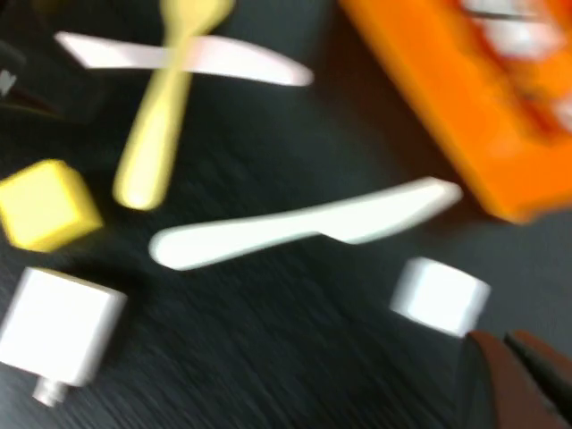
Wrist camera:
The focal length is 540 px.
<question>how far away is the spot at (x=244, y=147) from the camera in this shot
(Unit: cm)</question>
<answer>Depth: 32.9 cm.</answer>
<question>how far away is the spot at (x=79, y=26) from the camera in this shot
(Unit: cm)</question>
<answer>Depth: 33.4 cm.</answer>
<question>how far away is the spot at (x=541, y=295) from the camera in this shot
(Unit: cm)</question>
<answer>Depth: 33.1 cm.</answer>
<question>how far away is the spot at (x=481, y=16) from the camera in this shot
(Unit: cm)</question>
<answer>Depth: 22.7 cm.</answer>
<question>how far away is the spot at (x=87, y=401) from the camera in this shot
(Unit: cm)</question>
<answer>Depth: 30.5 cm.</answer>
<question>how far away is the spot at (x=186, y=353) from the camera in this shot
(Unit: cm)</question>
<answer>Depth: 31.2 cm.</answer>
